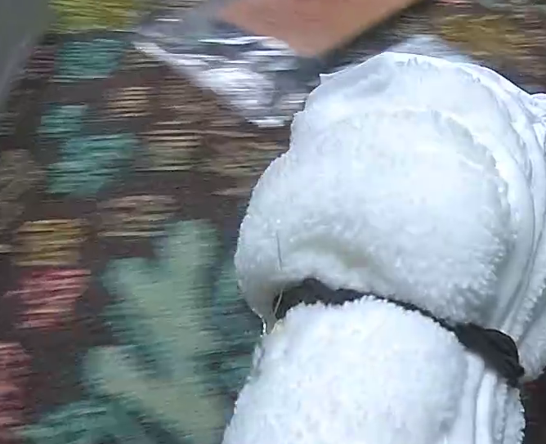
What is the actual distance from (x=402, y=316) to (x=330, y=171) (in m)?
0.031

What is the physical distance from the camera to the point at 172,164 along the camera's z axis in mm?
212

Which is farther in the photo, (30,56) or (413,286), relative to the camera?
(30,56)

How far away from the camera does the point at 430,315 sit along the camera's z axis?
0.081 m

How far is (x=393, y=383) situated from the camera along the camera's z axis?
73 millimetres

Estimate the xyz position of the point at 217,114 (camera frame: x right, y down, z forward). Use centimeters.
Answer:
(-2.7, -5.0, 23.1)

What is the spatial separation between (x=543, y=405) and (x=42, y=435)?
0.575 ft

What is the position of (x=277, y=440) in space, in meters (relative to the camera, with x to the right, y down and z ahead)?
(0.000, 0.033, 0.072)

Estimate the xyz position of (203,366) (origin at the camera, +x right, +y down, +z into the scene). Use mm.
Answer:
(-24, 47, 161)

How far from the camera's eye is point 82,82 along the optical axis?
244 millimetres

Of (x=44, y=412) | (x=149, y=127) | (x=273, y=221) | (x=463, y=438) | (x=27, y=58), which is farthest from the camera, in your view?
(x=27, y=58)

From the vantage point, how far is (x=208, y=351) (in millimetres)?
164

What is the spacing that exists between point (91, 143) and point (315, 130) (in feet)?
0.473

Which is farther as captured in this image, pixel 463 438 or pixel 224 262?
pixel 224 262

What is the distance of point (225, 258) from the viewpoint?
7.33 inches

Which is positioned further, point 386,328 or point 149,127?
point 149,127

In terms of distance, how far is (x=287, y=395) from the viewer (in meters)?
0.077

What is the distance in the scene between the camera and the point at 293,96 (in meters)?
0.237

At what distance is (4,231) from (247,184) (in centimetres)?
10.5

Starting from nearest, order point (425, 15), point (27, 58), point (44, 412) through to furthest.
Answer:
point (44, 412)
point (27, 58)
point (425, 15)

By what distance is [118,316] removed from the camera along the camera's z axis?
0.559ft

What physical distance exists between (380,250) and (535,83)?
0.247m

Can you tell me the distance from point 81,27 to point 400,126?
25.2 cm
